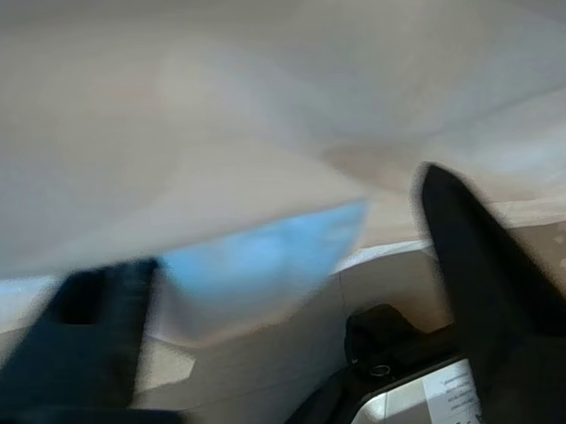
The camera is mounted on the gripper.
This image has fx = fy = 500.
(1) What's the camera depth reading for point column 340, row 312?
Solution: 28.9 inches.
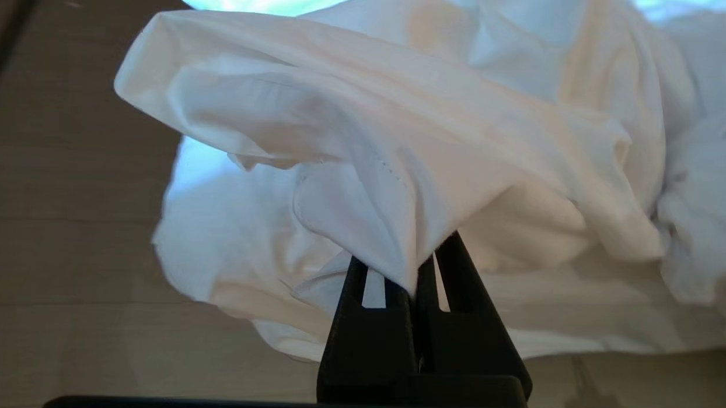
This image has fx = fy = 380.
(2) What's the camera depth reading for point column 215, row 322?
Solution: 33.0 inches.
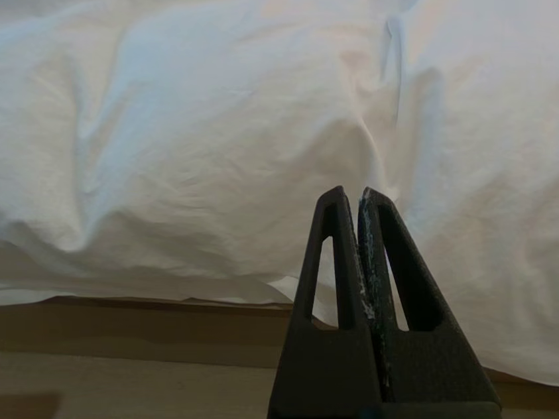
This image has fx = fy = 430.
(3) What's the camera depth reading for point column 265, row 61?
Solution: 13.4 inches.
